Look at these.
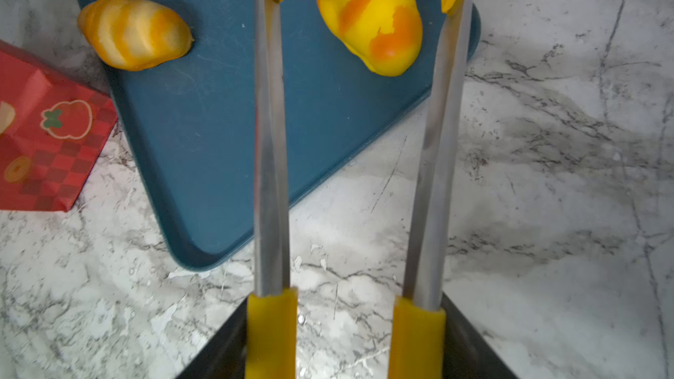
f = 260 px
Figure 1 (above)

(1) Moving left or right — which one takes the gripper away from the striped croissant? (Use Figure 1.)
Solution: right
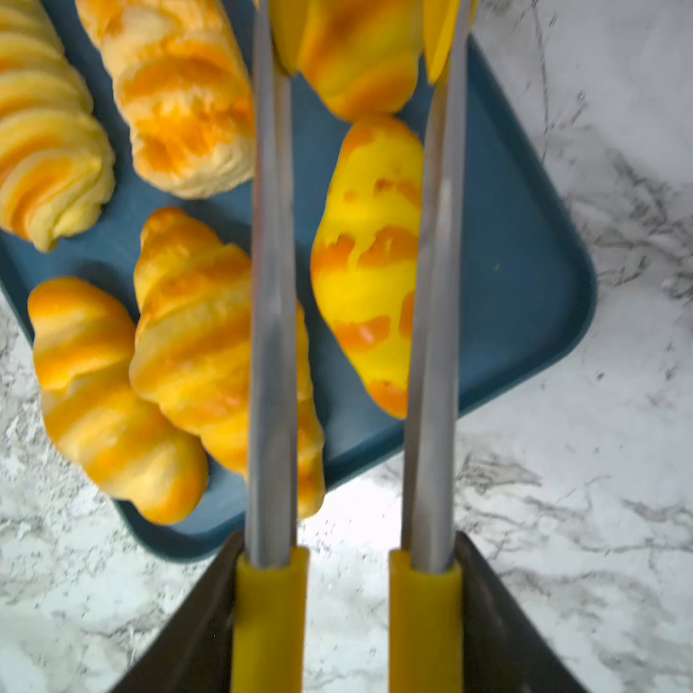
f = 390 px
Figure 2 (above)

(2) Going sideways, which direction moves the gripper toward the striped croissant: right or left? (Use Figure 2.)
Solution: left
